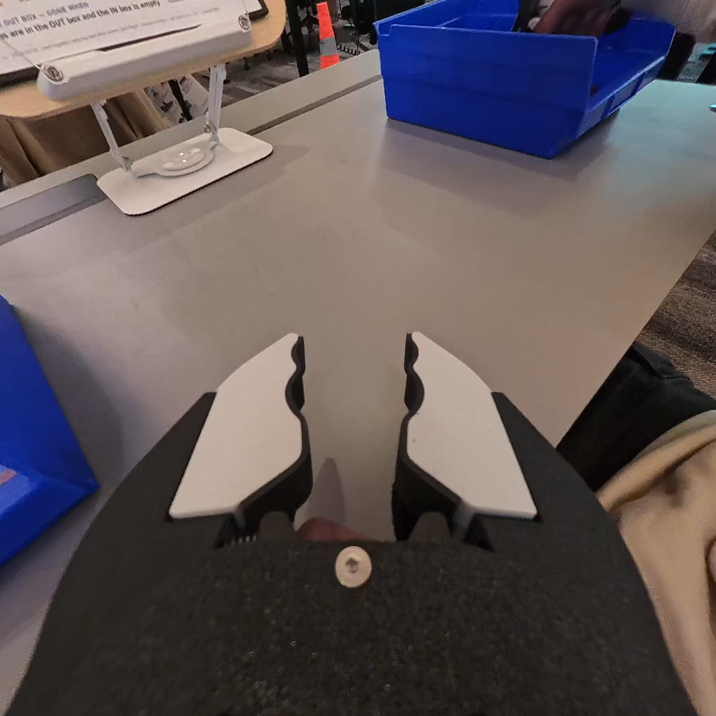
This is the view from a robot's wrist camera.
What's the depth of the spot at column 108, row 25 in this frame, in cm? The spot at column 108, row 25 is at a depth of 27.5 cm.
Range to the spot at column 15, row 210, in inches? The depth of the spot at column 15, row 210 is 16.6 in.
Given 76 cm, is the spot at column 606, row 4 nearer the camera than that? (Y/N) Y
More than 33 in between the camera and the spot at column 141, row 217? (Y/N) N
